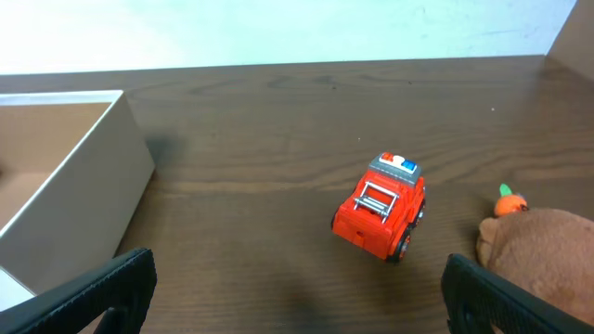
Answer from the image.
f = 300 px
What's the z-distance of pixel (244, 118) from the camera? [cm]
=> 44.4 centimetres
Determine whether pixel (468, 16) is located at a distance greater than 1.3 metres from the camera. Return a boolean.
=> false
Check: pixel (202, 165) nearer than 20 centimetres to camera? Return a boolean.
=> false
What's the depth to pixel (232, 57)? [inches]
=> 22.4 inches
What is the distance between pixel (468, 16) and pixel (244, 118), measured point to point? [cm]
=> 46.2 centimetres
